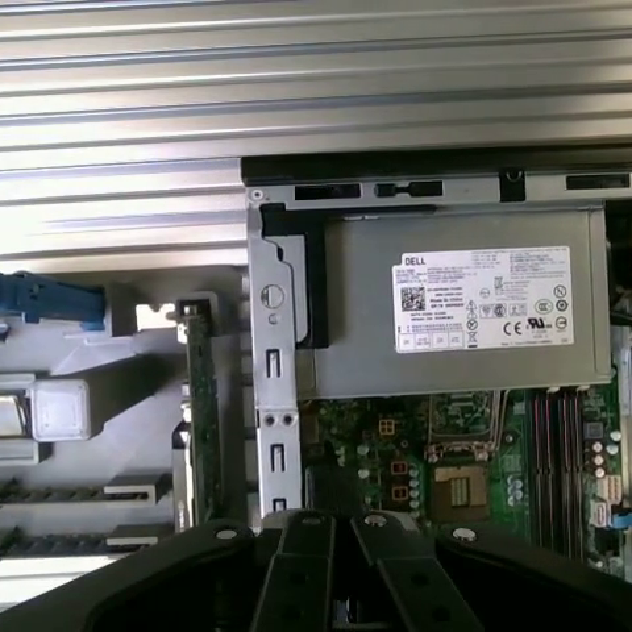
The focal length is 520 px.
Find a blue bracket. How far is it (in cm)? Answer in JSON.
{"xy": [38, 296], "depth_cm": 25.5}
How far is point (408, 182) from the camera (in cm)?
21.3
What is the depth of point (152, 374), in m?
0.371
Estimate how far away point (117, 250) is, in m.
0.378
